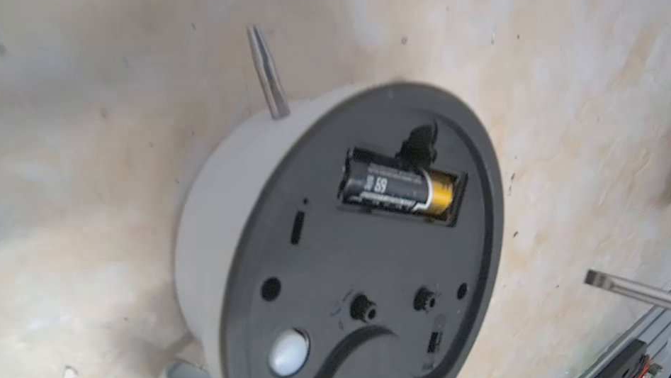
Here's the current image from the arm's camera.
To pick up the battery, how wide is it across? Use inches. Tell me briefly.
Approximately 0.5 inches.
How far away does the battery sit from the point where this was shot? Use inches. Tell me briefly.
Roughly 5.1 inches.
